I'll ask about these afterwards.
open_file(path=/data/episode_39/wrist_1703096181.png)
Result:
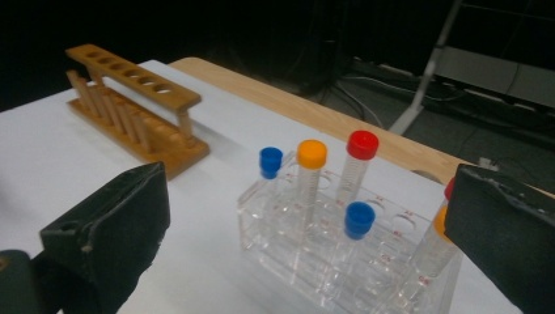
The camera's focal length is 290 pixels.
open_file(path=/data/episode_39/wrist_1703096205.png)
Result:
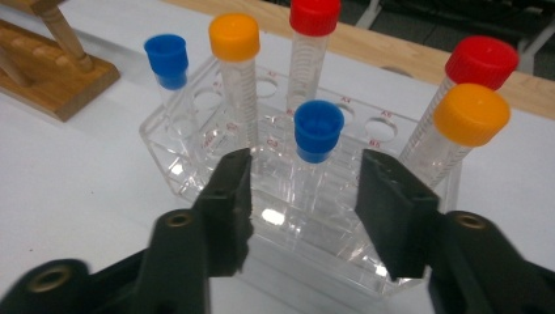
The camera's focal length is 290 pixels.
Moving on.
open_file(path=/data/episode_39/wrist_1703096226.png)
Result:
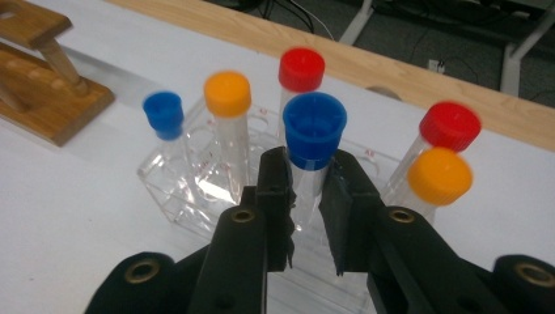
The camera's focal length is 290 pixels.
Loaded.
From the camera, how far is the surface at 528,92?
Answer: About 1.27m.
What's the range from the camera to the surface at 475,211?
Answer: About 0.23m.
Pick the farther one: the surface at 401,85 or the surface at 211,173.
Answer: The surface at 401,85.
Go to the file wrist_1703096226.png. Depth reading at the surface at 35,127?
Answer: About 0.24m.
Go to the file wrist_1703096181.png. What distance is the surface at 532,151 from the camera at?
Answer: About 1.43m.
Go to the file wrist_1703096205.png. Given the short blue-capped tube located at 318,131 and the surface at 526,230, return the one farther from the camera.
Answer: The surface at 526,230.
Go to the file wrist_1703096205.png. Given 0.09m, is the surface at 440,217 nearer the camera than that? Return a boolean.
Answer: True
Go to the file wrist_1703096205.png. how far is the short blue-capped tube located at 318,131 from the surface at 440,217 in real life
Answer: About 0.04m.
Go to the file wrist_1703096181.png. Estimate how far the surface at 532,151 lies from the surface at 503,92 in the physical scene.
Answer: About 0.35m.
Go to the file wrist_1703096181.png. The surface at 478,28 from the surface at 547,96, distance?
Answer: About 0.51m.
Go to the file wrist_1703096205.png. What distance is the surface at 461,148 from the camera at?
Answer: About 0.10m.
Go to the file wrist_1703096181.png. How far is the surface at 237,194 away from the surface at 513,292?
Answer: About 0.28m.
